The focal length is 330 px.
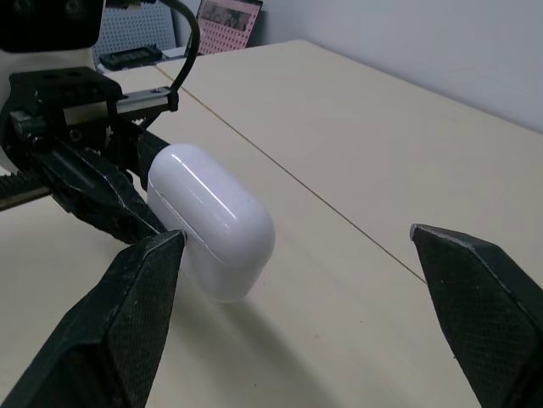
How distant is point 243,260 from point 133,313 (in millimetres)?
34

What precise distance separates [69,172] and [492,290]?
5.30 inches

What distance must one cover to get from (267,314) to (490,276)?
0.179 meters

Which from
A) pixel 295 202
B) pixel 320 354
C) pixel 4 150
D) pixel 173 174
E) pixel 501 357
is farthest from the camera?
pixel 295 202

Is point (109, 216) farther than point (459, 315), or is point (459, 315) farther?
point (109, 216)

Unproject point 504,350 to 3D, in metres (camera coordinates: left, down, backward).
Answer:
(-0.044, 0.028, -0.063)

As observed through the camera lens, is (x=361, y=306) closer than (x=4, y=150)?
No

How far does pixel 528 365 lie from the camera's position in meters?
0.059

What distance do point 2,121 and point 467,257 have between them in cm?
17.2

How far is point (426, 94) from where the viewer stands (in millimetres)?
568

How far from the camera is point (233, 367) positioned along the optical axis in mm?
199

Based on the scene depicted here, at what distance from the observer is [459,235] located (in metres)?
0.084

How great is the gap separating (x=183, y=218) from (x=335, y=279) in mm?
178

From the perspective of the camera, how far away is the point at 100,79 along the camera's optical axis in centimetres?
14.4

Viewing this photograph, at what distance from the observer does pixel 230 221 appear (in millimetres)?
92

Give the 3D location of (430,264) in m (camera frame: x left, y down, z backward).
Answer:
(-0.043, 0.016, -0.091)

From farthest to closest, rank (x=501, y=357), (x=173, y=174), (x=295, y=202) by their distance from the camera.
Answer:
(x=295, y=202) → (x=173, y=174) → (x=501, y=357)

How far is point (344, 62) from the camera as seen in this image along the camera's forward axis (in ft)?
2.244

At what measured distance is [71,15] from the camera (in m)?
0.130

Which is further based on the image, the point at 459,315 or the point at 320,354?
the point at 320,354

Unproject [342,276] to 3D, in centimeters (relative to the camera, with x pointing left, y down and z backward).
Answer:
(-5.3, 5.5, -25.5)

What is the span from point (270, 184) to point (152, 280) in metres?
0.273

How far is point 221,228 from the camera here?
3.62 inches
